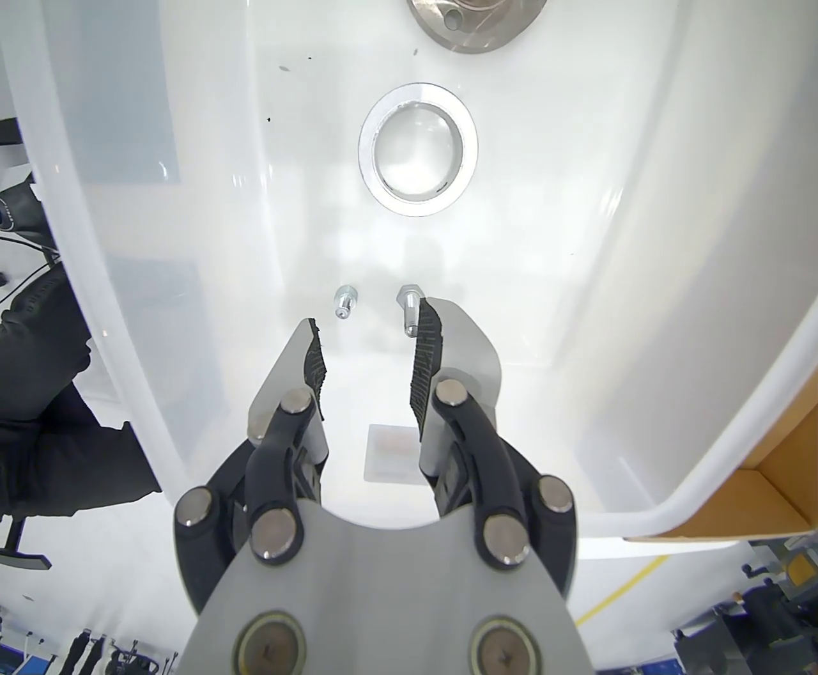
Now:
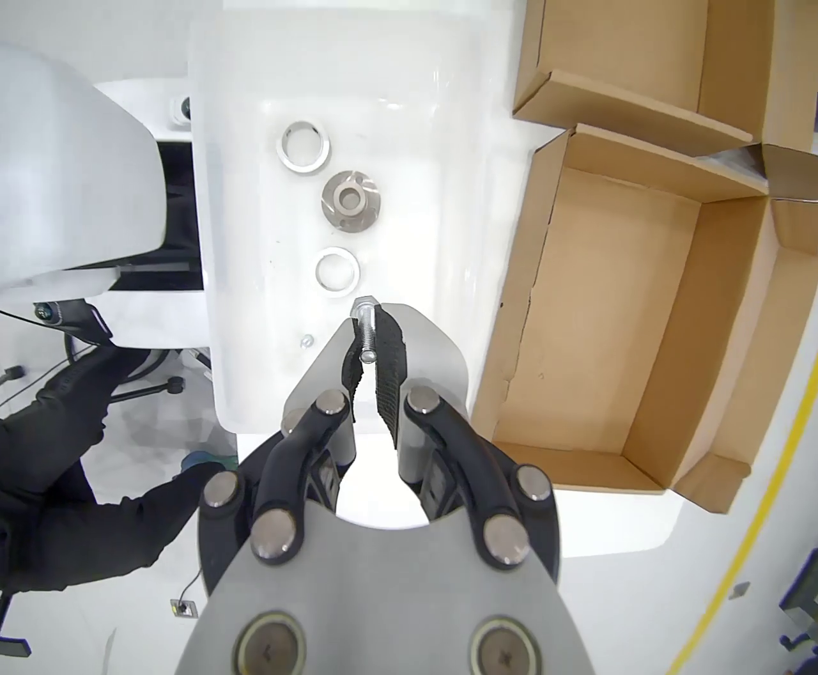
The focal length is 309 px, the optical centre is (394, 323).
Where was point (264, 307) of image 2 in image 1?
[263, 227]
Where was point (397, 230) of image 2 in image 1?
[571, 60]
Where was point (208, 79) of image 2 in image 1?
out of view
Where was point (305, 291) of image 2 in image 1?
[348, 195]
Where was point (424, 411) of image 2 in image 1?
on the gripper
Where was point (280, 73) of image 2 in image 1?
out of view
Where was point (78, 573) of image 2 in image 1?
[85, 500]
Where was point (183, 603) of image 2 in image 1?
hidden
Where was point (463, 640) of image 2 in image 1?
on the gripper
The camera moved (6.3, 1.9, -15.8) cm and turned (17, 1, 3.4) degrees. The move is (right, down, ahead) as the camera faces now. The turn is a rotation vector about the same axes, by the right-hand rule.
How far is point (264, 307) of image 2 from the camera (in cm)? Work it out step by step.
Same point in image 1: (263, 227)
Lens distortion: small
Without the rotation = (263, 227) rotated by (-17, -1, -3.4) degrees = (260, 329)
Shift in y = 329 - 307 = 22 px
Pixels from centre = 329 - 323 = 6 px
Depth = (focal length × move down - pixels from centre × move ahead) / shift = (309 × 1.9 - 6 × (-15.8)) / 22 = (587.1 - (-94.8)) / 22 = 681.9 / 22 = 31.0 cm
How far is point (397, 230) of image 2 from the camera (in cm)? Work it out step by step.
Same point in image 1: (571, 60)
Lens distortion: too large to triangulate
Depth by eye ≈ 30.4 cm
